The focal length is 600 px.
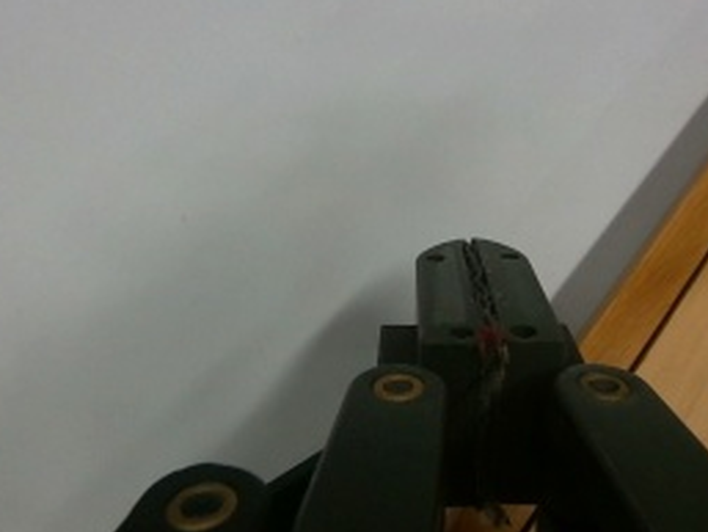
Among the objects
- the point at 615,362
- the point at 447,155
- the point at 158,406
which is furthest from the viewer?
the point at 447,155

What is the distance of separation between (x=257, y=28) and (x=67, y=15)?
0.048m

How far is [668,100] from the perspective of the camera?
0.466 ft

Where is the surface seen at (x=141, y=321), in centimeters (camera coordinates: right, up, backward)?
(-4.2, -1.1, -12.4)

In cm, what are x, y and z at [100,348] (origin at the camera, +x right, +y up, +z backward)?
(-4.9, -1.6, -12.2)

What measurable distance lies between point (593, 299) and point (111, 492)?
0.329 feet

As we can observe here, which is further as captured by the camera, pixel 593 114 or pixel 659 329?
pixel 593 114

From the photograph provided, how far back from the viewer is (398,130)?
0.460 feet

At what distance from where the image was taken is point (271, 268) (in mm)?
127

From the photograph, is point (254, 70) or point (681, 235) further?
point (254, 70)

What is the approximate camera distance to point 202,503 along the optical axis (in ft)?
0.178

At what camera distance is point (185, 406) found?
0.116m

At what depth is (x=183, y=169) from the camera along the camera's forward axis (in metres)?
0.138

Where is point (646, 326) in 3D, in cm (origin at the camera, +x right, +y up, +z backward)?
(5.0, -1.0, -9.7)

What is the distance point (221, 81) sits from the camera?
147 mm

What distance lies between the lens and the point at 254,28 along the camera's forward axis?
0.506ft

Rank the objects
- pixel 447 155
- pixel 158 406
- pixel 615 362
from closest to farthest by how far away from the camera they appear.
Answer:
pixel 615 362 < pixel 158 406 < pixel 447 155

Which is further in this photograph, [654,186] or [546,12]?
[546,12]

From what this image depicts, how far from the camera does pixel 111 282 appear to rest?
0.127m

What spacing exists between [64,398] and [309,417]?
1.83 inches

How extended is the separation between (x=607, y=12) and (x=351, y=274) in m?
0.101

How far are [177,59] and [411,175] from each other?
65 mm

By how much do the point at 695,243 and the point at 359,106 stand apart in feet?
0.263
